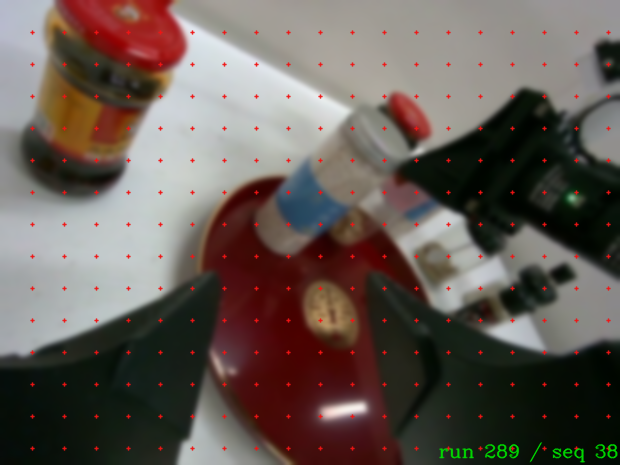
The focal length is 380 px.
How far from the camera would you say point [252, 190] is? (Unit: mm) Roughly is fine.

371 mm

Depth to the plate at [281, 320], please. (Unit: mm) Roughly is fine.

331 mm

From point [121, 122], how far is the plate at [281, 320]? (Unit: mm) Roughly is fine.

198 mm

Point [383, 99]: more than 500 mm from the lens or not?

yes

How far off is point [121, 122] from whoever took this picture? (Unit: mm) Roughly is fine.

228 mm

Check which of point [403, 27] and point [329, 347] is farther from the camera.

point [403, 27]

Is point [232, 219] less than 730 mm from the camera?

yes

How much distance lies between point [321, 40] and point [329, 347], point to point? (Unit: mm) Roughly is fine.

478 mm

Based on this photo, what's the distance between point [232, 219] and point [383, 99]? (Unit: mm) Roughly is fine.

497 mm

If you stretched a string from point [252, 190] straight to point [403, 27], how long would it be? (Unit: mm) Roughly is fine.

422 mm

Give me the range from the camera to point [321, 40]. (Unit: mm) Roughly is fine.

591 mm

